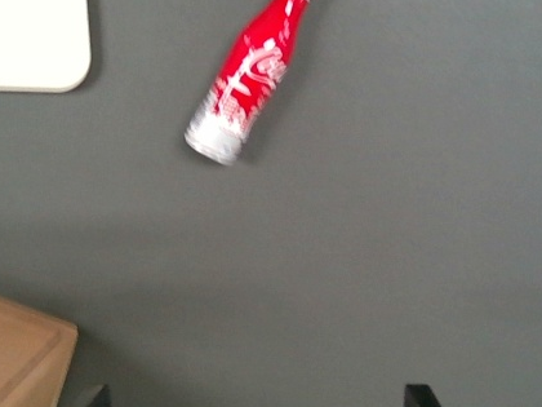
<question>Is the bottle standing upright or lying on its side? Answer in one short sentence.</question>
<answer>The bottle is lying on its side.</answer>
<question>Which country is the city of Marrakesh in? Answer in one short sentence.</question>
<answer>Marrakesh is in Morocco.</answer>
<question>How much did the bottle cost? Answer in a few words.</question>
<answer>Can't tell from the photo</answer>
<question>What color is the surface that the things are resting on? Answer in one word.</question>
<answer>Gray</answer>
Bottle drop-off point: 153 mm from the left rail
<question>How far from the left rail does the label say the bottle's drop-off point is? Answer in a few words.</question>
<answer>153 mm</answer>
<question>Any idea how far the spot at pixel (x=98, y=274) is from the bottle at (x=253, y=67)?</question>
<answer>284 mm</answer>
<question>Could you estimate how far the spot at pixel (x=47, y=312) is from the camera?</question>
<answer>564 mm</answer>
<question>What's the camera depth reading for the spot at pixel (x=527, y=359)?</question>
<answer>565 mm</answer>
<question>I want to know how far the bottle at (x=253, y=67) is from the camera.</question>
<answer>449 mm</answer>
